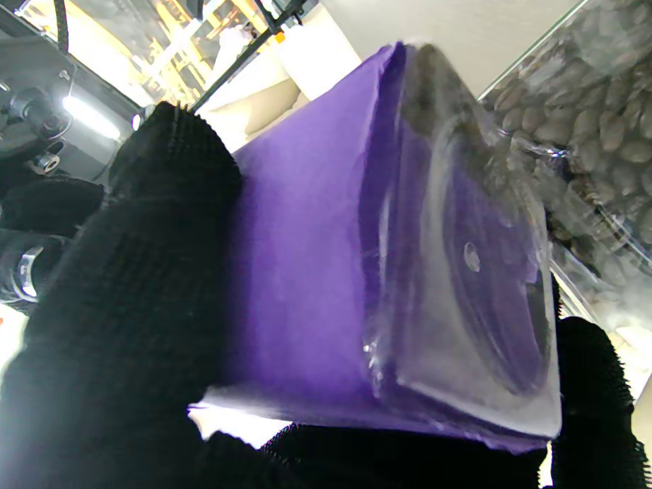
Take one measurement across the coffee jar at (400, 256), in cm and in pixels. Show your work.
True size ≈ 6.4 cm
Endpoints: (379, 428), (428, 44)
Size in pixels = √((428 - 379)² + (428 - 44)²) = 387 px
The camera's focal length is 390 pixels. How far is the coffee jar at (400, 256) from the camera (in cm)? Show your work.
Depth = focal length × true size / size in pixels = 390 × 6.4 / 387 = 6.4 cm
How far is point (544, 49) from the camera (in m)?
0.13
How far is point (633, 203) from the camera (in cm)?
10.7
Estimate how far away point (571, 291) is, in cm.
12.4
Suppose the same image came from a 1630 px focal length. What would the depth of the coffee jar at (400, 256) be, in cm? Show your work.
Depth = focal length × true size / size in pixels = 1630 × 6.4 / 387 = 27.0 cm
